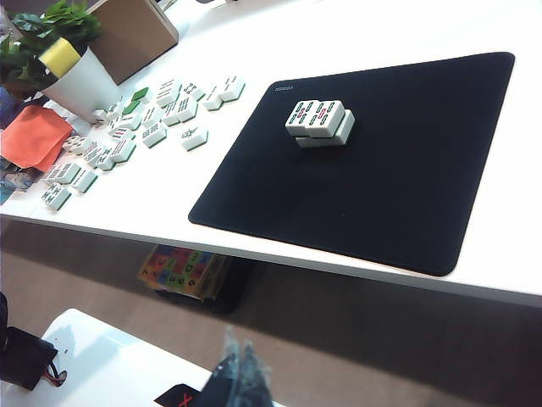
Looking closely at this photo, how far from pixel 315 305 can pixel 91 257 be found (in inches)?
58.12

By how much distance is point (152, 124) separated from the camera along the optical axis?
786 mm

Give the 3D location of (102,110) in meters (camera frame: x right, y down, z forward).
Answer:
(-0.430, -0.227, 0.958)

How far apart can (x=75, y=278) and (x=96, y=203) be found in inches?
65.71

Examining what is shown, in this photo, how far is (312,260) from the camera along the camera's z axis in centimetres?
40.8

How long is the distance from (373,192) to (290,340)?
1.006 metres

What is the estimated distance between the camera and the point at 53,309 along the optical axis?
2082 millimetres

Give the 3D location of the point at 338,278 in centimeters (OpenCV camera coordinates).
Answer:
(21.9, 26.7, 135.1)

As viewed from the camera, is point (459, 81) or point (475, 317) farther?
point (475, 317)

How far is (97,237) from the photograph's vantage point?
2285 millimetres

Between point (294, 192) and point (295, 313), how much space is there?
964 millimetres

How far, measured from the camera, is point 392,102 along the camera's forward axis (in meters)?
0.483

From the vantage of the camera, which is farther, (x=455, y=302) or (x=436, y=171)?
(x=455, y=302)

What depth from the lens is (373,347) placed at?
1.154m

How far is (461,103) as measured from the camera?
16.81 inches

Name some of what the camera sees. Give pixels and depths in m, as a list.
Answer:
- potted plant (80, 80): 0.921 m
- cardboard box (136, 29): 1.001 m
- orange cloth (30, 136): 0.949 m

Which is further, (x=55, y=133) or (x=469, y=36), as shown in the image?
(x=55, y=133)

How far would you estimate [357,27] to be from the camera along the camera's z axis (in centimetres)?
63.5
